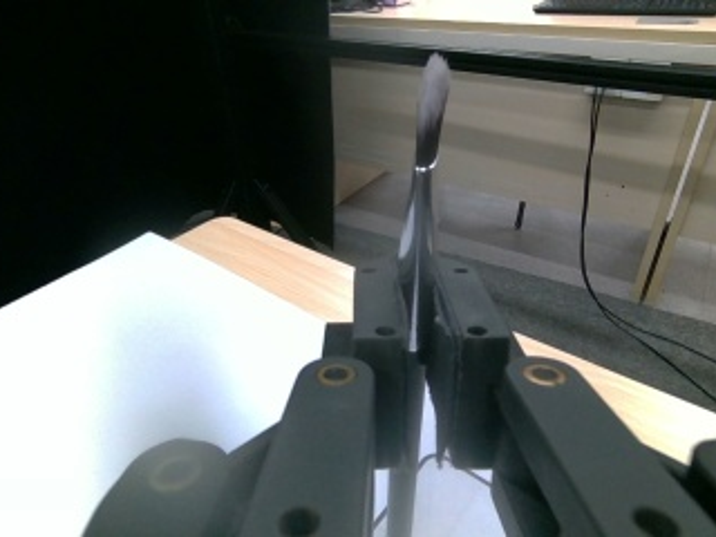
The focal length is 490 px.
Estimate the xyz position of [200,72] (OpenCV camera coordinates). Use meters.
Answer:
(-0.390, -0.486, 1.210)

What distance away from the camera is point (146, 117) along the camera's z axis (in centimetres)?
112.4

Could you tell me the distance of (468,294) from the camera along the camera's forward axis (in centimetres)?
8.9

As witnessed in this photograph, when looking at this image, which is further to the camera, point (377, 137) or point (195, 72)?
point (377, 137)

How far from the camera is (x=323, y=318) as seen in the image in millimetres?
466

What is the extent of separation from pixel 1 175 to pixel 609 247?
5.600 ft

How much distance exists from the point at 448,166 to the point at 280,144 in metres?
0.55

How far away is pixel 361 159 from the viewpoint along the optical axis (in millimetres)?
1781

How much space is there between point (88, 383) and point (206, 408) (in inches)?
4.28

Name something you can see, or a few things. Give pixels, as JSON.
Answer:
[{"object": "brush", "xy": [430, 110]}]

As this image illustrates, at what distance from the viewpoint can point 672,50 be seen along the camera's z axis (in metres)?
0.86

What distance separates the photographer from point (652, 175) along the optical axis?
1214mm

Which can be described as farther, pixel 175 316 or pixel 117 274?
pixel 117 274

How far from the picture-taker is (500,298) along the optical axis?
150.1 centimetres

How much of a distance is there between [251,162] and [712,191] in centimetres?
119.7

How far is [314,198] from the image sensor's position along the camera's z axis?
4.789ft

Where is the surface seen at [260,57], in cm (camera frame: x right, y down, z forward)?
(-24.3, -53.0, 121.8)

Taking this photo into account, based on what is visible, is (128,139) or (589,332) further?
(589,332)
